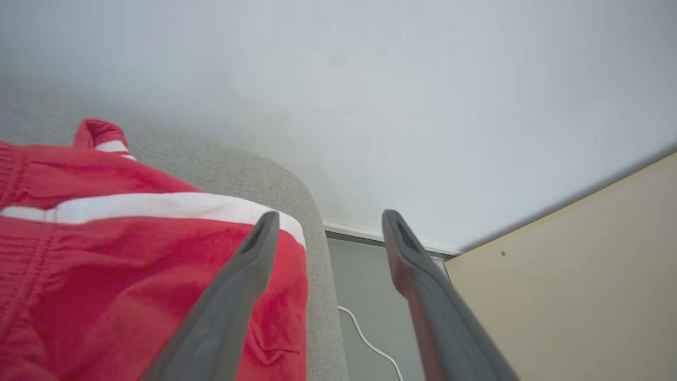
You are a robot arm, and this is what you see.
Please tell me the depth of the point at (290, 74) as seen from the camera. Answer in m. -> About 0.323 m.
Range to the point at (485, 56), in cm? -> About 33.7 cm.
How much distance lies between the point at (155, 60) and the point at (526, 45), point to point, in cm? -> About 46.3 cm.
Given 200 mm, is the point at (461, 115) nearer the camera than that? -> No.
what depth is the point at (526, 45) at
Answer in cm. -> About 33.2 cm.
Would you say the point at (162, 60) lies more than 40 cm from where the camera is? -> No.
